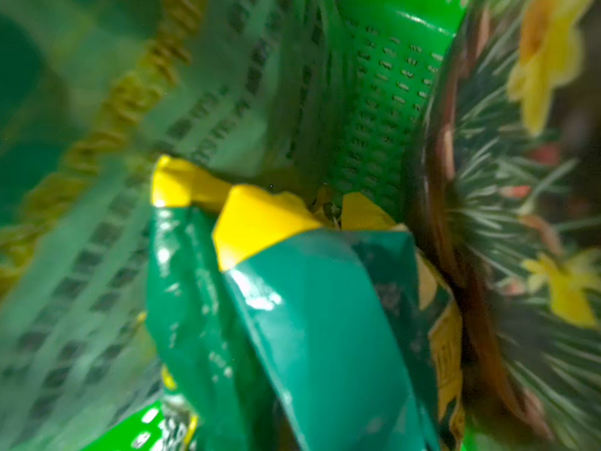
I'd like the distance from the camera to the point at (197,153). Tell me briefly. Roughly 0.075 m from the viewpoint.
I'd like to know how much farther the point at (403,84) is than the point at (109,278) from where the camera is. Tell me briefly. Just about 0.126 m.
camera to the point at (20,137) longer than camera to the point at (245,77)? no
